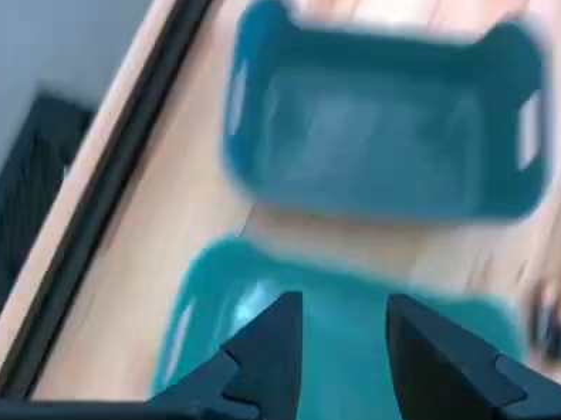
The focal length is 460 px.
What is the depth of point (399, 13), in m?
0.384
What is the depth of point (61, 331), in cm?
33.0
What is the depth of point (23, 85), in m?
1.190
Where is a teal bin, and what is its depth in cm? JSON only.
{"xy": [385, 125], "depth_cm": 36.5}
